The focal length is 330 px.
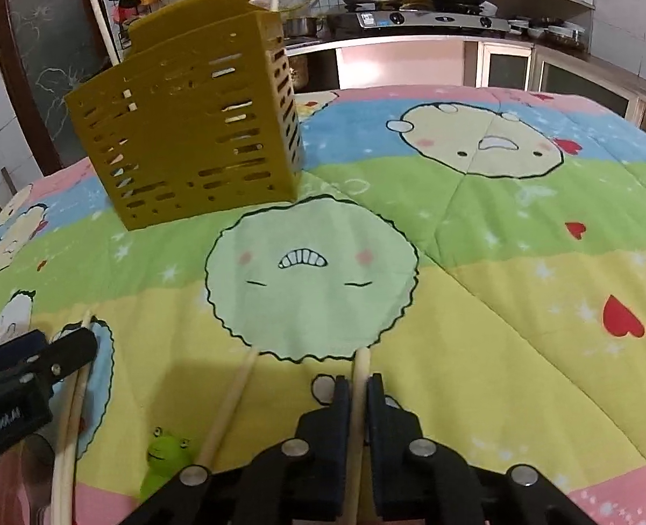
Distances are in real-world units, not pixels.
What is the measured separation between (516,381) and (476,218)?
0.100 metres

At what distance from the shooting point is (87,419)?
4.92 inches

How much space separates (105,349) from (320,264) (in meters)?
0.133

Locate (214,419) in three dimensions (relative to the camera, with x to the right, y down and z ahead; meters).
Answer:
(-0.046, 0.063, 0.121)

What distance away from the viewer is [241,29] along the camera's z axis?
14.7 centimetres

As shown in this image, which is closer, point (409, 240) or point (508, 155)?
point (409, 240)

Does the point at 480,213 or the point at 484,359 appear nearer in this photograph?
the point at 484,359

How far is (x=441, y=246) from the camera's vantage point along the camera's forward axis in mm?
166

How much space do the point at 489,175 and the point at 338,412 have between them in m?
0.187

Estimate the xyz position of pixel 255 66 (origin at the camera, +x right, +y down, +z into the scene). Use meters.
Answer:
(-0.041, -0.112, 0.163)

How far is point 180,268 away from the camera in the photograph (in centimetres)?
18.7

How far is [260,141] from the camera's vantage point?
19.7 centimetres

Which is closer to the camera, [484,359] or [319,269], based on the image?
[484,359]

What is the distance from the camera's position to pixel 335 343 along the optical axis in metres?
0.138

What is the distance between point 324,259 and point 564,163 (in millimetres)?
205

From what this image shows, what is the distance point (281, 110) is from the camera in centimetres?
19.5

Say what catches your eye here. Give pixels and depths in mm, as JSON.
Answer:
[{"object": "little green toy frog", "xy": [164, 463], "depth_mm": 99}]

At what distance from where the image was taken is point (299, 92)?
1.100 m
